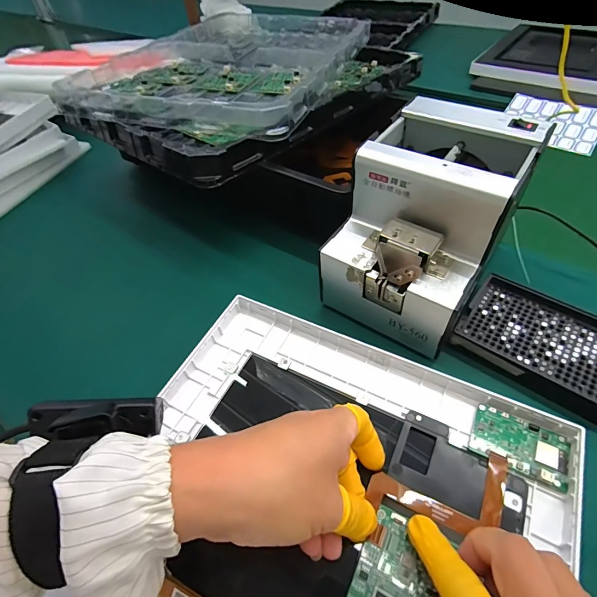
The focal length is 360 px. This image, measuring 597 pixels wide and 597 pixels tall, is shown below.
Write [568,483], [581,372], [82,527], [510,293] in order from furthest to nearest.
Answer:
[510,293] → [581,372] → [568,483] → [82,527]

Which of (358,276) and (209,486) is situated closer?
(209,486)

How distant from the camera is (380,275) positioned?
29.8cm

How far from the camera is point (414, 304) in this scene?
0.29 m

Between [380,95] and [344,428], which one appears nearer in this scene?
[344,428]

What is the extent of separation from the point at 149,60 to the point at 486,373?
0.64 m

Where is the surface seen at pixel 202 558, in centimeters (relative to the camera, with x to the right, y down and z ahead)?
(-8.2, 22.2, 30.6)

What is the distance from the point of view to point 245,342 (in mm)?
341

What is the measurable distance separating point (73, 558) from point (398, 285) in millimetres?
253

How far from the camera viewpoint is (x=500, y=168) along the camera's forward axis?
0.31 meters

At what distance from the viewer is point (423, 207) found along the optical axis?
0.29 meters

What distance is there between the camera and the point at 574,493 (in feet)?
0.78

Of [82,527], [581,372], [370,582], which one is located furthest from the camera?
[581,372]

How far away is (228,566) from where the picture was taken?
310mm

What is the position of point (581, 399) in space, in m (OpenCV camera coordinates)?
(0.226, 0.081, 0.287)

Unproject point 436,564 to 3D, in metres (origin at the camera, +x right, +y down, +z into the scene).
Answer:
(0.075, 0.145, 0.196)

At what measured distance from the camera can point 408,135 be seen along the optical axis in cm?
34.6

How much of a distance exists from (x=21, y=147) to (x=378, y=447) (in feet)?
2.29

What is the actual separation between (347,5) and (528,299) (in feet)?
3.92

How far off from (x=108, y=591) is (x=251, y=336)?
22.0 centimetres

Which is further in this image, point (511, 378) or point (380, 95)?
point (380, 95)

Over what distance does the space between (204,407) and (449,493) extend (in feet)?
0.65

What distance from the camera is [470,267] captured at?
290 mm
